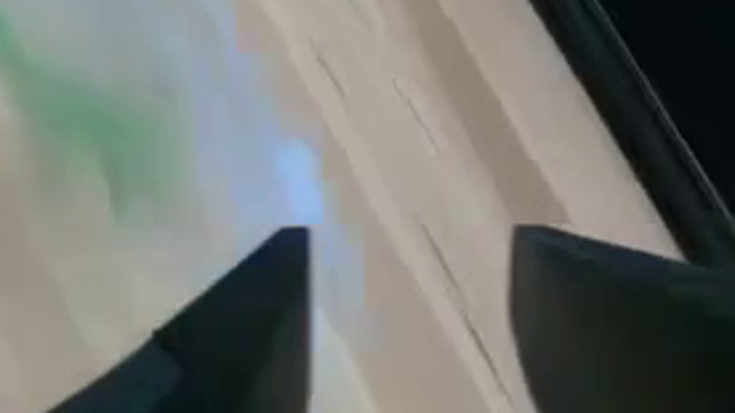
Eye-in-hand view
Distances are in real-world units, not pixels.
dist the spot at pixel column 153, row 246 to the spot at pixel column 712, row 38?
55.3 centimeters
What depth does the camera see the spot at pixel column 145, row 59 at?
34.2 centimeters
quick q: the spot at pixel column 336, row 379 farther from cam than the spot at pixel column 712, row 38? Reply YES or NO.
NO
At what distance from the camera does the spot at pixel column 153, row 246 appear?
32.6 centimeters
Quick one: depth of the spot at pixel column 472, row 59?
41.4 centimeters
